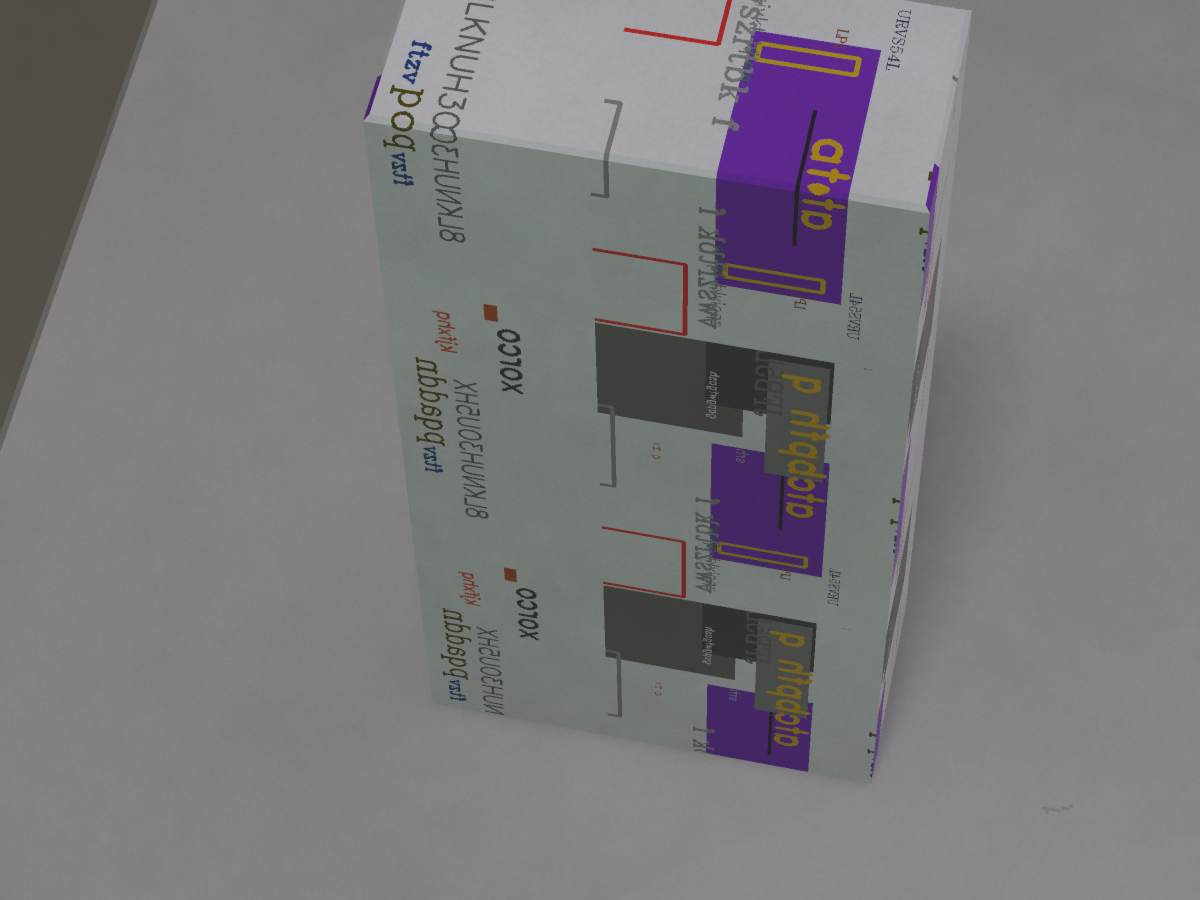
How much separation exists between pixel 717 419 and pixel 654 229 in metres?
0.049

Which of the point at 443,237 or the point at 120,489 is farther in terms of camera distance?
the point at 120,489

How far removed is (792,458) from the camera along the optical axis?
559 millimetres

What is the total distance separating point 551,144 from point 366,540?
0.610 feet

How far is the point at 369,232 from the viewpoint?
71.6cm

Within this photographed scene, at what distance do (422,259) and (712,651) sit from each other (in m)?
0.114

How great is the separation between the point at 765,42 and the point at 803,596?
0.117m

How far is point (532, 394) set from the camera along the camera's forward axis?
0.560 m

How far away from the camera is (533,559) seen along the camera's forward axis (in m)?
0.603

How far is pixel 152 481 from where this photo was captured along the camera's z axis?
2.245ft

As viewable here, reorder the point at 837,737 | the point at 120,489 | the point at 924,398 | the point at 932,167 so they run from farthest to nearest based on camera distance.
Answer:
the point at 120,489 > the point at 837,737 > the point at 924,398 > the point at 932,167

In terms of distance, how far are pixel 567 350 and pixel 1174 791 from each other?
0.166m

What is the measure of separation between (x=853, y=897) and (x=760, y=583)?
0.239 ft

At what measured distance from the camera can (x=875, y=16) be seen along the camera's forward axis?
0.517 metres

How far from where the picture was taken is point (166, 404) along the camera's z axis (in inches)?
27.32

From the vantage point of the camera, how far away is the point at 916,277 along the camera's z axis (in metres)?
0.511

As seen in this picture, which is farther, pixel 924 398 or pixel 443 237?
pixel 924 398

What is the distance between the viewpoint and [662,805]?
0.644 metres

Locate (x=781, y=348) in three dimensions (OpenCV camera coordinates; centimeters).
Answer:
(2.8, -1.5, 53.4)

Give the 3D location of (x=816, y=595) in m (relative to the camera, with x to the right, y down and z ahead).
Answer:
(0.037, 0.025, 0.593)

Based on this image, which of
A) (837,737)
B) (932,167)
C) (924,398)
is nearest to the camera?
(932,167)

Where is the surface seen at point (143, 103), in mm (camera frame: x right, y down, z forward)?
(-96, -73, 735)
